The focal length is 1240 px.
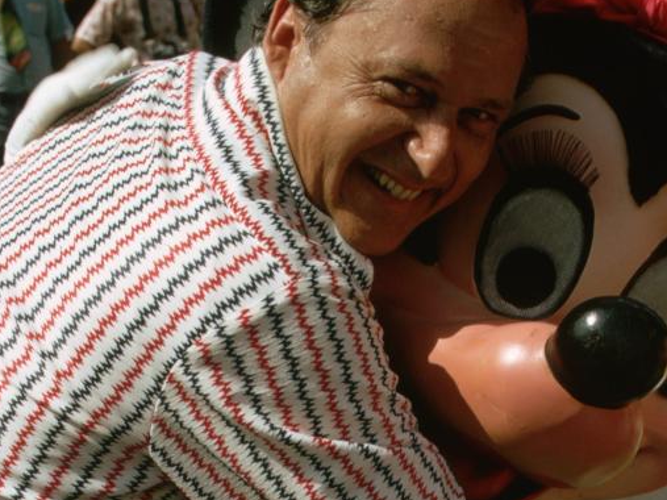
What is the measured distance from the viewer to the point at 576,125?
4.60 feet

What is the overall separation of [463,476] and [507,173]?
0.35m

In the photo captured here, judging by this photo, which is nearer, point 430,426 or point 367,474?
point 367,474

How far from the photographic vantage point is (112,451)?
116 centimetres

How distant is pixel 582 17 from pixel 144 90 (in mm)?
537

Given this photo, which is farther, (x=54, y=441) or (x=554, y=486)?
(x=554, y=486)

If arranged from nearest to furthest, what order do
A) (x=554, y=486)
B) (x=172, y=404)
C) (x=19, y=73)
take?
(x=172, y=404) → (x=554, y=486) → (x=19, y=73)

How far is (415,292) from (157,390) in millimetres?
381

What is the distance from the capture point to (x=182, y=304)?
1095mm

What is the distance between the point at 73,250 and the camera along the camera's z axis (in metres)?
1.16

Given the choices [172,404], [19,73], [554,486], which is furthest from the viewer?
[19,73]

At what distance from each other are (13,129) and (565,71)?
0.68 m

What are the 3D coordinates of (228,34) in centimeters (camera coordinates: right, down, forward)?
(-14, -29, 170)

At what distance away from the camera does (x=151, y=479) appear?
1194 mm

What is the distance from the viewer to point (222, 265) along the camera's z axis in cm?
109

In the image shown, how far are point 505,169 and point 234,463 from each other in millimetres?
492

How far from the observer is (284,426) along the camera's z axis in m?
1.12

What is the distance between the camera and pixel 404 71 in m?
1.21

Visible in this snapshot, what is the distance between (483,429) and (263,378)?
28cm

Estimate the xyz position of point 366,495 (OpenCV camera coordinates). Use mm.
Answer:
(31, 229, 1158)

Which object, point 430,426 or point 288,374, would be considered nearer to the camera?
point 288,374

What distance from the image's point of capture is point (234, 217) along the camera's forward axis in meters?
1.13

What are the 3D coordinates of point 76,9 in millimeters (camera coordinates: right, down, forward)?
(-1548, -1452, 7580)
